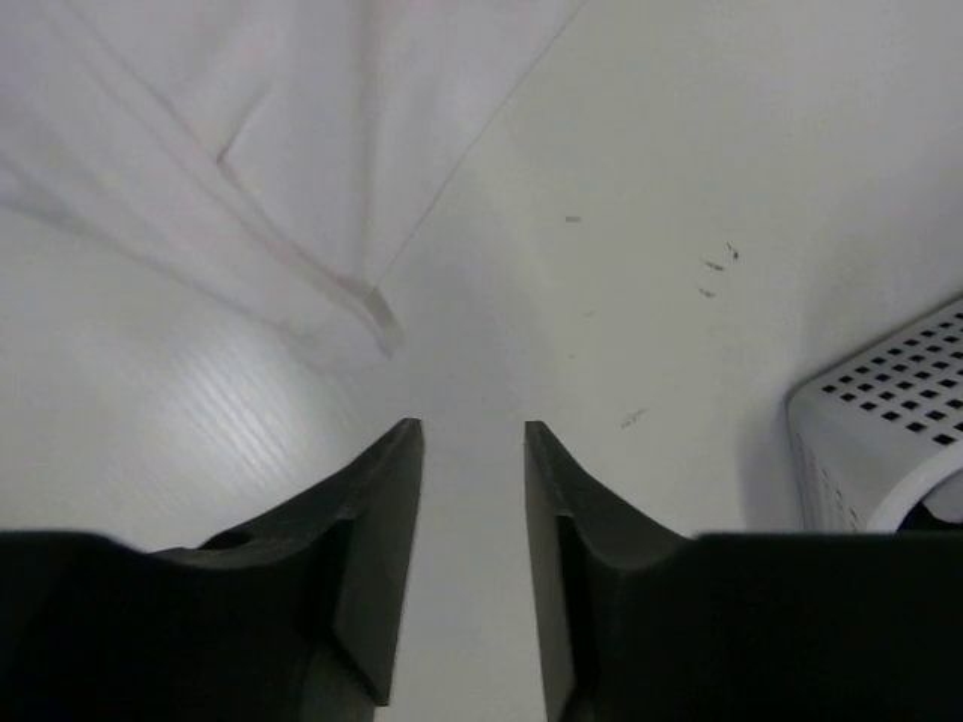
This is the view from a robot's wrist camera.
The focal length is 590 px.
With pixel x increasing to the right, is the basket at (877, 424)'s x-coordinate minus the image centre's x negative or positive? positive
For someone looking through this camera's viewfinder, is the basket at (877, 424) on their right or left? right
